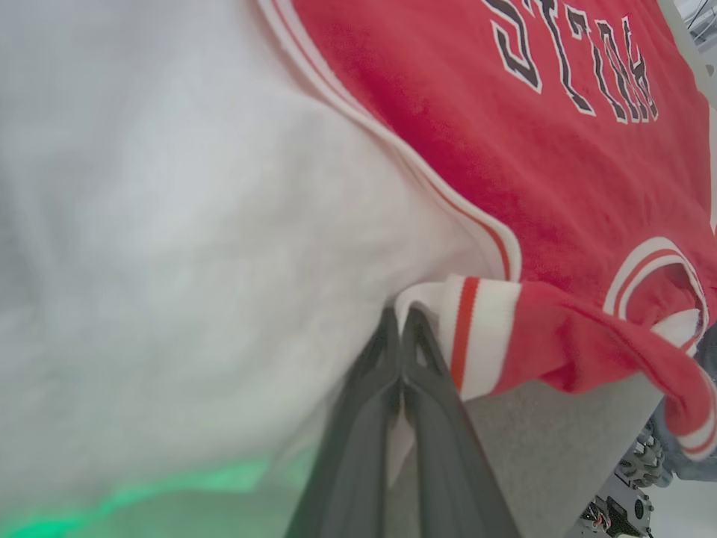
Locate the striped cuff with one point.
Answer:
[477, 336]

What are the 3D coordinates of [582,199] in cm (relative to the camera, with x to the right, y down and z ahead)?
(9.5, -3.0, 14.6)

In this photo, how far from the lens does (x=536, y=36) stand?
153 mm

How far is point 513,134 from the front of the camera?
5.18 inches

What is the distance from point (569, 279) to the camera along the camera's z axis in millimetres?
133

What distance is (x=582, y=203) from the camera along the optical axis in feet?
0.478

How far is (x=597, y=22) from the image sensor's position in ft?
0.628

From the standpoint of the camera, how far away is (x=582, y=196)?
147 mm

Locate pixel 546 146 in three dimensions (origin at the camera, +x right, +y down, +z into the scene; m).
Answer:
(0.075, -0.049, 0.139)

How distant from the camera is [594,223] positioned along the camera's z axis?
146 mm

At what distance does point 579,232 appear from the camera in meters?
0.136

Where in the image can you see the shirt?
[525,149]
